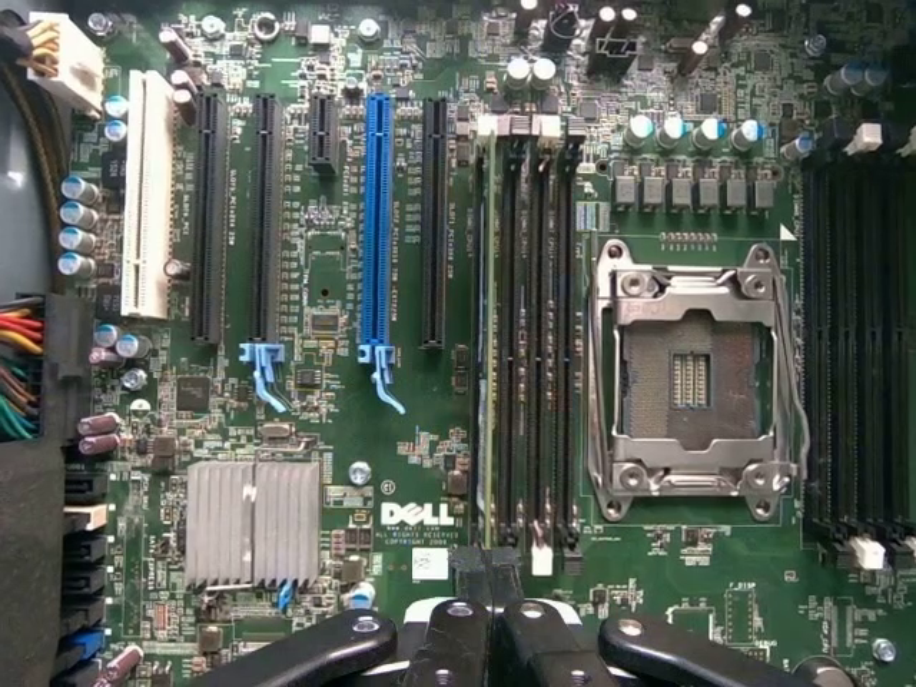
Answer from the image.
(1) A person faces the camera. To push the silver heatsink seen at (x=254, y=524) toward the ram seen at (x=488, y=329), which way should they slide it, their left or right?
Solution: left
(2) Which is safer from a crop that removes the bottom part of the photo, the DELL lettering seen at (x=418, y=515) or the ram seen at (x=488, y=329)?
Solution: the ram
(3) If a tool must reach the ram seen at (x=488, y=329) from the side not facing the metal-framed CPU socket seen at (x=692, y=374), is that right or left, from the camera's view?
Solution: left
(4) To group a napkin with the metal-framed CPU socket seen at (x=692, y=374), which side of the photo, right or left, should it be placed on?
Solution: right
